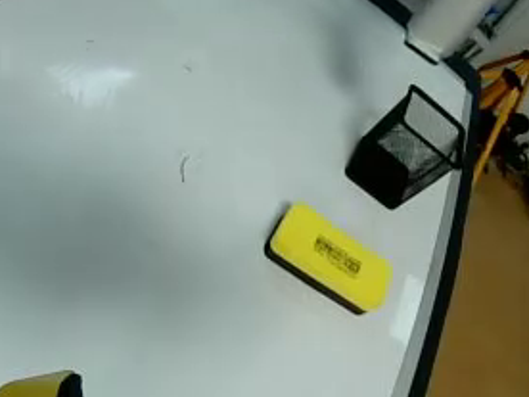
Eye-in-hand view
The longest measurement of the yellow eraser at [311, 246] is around 11.1 centimeters.
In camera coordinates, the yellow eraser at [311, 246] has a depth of 33.1 centimeters.
